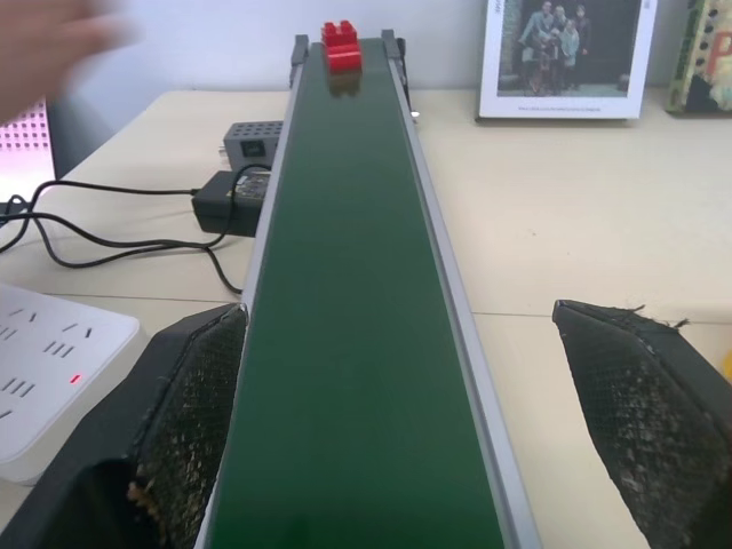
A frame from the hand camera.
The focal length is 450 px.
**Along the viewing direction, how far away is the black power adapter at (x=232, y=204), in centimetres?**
Looks like 36.2 centimetres.

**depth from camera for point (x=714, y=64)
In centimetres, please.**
Looks like 46.7 centimetres.

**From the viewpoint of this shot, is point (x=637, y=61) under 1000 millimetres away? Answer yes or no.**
yes

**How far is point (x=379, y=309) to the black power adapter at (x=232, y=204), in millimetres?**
That's roughly 211 millimetres.

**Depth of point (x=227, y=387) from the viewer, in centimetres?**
8.7 centimetres from the camera.

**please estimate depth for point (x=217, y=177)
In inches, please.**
Roughly 15.3 inches from the viewpoint.

